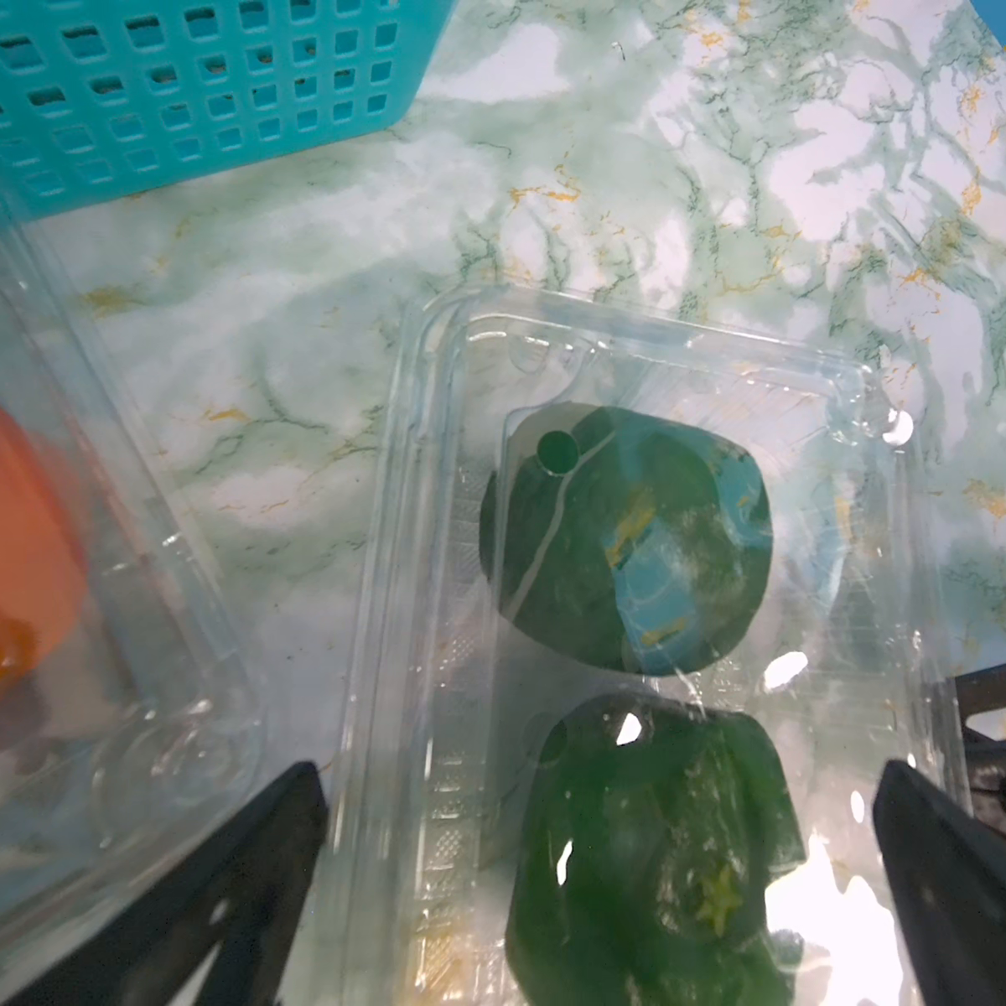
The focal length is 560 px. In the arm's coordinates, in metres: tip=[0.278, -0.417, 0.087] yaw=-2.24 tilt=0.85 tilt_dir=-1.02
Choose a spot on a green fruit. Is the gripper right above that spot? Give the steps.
Green fruit: at (665, 508)
Going straight down, the gripper lands at: (498, 741)
Offset right in the image ≈ 0.023 m
Offset up in the image ≈ 0.051 m
Image right, in the arm's axes = (cos(yaw), sin(yaw)) = (cos(-2.24), sin(-2.24)) = (-0.620, -0.784)
Image up, in the arm's axes = (-sin(yaw), cos(yaw)) = (0.784, -0.620)
Move = offset right * image right + offset up * image up = 0.023 * (-0.620, -0.784) + 0.051 * (0.784, -0.620) = (0.026, -0.050) m
Goal = tip + move = (0.278, -0.417) + (0.026, -0.050) = (0.304, -0.467) m
Length of the move = sqrt(0.026^2 + (-0.050)^2) = 0.056 m
Lined up (within 0.02 m)? 0.056 >= 0.02, so no
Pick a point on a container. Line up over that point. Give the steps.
Container: at (11, 728)
Going straight down, the gripper lands at: (498, 741)
Offset right in the image ≈ -0.111 m
Offset up in the image ≈ 0.008 m
Image right, in the arm's axes = (cos(yaw), sin(yaw)) = (cos(-2.24), sin(-2.24)) = (-0.620, -0.784)
Image up, in the arm's axes = (-sin(yaw), cos(yaw)) = (0.784, -0.620)
Move = offset right * image right + offset up * image up = -0.111 * (-0.620, -0.784) + 0.008 * (0.784, -0.620) = (0.075, 0.082) m
Goal = tip + move = (0.278, -0.417) + (0.075, 0.082) = (0.353, -0.335) m
Length of the move = sqrt(0.075^2 + 0.082^2) = 0.111 m
Lined up before moving (within 0.02 m)? 0.111 >= 0.02, so no
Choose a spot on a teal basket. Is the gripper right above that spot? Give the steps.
Teal basket: at (111, 99)
Going straight down, the gripper lands at: (498, 741)
Offset right in the image ≈ -0.102 m
Offset up in the image ≈ 0.131 m
Image right, in the arm's axes = (cos(yaw), sin(yaw)) = (cos(-2.24), sin(-2.24)) = (-0.620, -0.784)
Image up, in the arm's axes = (-sin(yaw), cos(yaw)) = (0.784, -0.620)
Move = offset right * image right + offset up * image up = -0.102 * (-0.620, -0.784) + 0.131 * (0.784, -0.620) = (0.166, -0.001) m
Goal = tip + move = (0.278, -0.417) + (0.166, -0.001) = (0.444, -0.418) m
Length of the move = sqrt(0.166^2 + (-0.001)^2) = 0.166 m
Lined up (within 0.02 m)? 0.166 >= 0.02, so no
